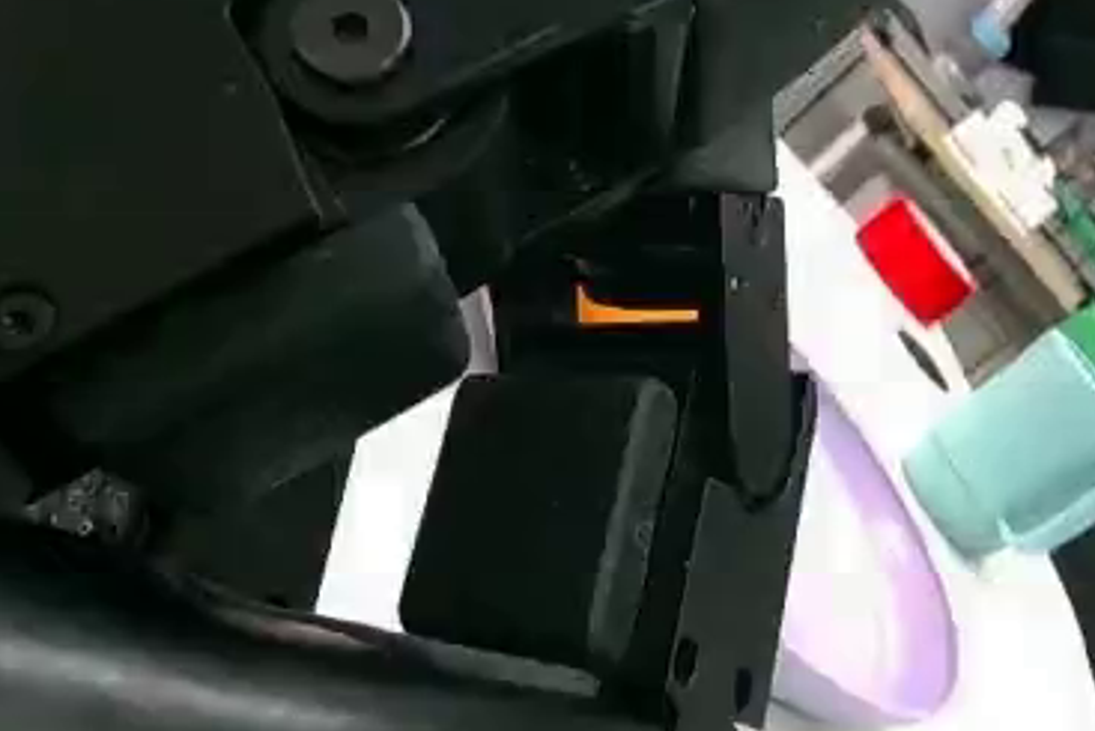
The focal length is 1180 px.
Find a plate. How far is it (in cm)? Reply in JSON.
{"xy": [884, 610], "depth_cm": 37.0}
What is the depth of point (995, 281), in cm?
241.3
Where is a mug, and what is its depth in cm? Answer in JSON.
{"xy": [1033, 452], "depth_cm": 52.6}
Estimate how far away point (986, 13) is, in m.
2.659
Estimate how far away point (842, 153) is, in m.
2.362
